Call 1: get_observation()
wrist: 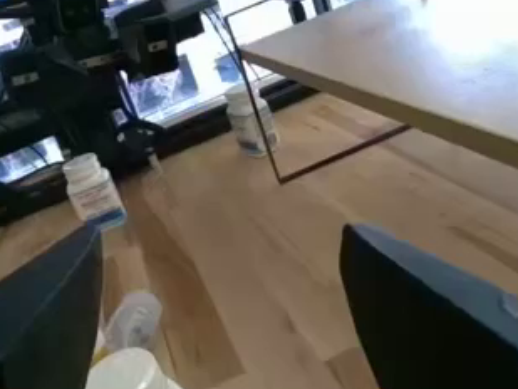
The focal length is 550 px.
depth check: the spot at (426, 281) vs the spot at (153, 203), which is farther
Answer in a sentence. I'd go with the spot at (153, 203).
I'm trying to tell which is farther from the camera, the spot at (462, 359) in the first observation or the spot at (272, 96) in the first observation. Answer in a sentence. It's the spot at (272, 96) in the first observation.
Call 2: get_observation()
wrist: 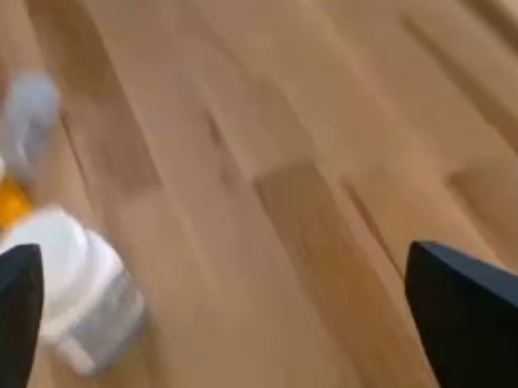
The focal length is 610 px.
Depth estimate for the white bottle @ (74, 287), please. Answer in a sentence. That's 23.3 centimeters.
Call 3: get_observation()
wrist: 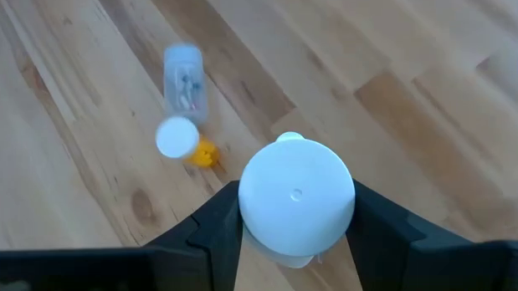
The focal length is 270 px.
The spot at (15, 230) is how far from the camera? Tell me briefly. Looks like 23.6 centimeters.
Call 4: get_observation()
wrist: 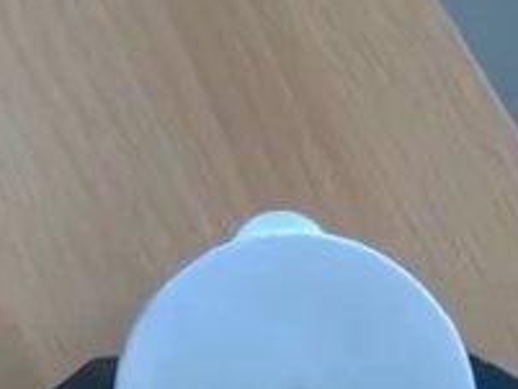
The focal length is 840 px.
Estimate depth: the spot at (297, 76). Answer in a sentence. The spot at (297, 76) sits about 18.9 centimeters away.
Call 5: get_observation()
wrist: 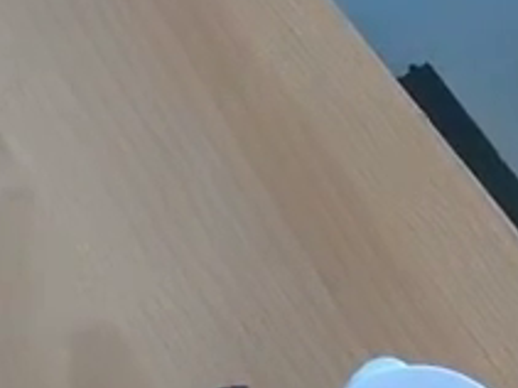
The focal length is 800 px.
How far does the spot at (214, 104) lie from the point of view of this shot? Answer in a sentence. Its depth is about 26.7 centimeters.
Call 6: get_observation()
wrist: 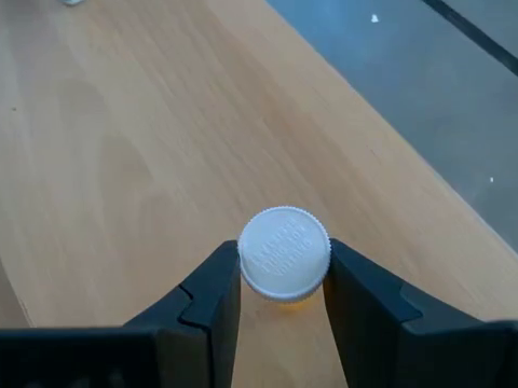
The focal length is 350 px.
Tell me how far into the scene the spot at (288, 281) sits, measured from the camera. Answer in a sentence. It's about 9.3 centimeters away.
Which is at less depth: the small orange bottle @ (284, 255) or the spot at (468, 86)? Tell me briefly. Going with the small orange bottle @ (284, 255).
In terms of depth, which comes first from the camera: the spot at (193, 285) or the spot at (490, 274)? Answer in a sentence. The closer one is the spot at (193, 285).
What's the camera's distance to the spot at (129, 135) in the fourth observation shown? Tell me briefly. About 18.2 centimeters from the camera.
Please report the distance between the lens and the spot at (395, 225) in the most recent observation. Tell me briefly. About 16.8 centimeters.
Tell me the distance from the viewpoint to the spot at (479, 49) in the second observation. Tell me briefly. Roughly 38.6 centimeters from the viewpoint.
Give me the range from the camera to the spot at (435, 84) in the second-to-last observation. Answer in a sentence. I'd estimate 116.6 centimeters.
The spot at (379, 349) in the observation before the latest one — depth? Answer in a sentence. It's roughly 22.5 centimeters from the lens.
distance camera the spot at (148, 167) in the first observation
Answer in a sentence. I'd say 74.2 centimeters.
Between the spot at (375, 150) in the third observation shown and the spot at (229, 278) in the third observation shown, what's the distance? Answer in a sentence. I get 16.9 centimeters.
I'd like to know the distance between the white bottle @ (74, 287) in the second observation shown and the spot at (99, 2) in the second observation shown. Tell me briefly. 26.8 centimeters
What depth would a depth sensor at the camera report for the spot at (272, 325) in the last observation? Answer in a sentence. Its depth is about 15.0 centimeters.
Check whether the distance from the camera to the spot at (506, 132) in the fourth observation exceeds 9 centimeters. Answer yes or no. yes
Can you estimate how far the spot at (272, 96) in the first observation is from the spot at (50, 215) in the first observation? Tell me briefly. Just about 35.8 centimeters.
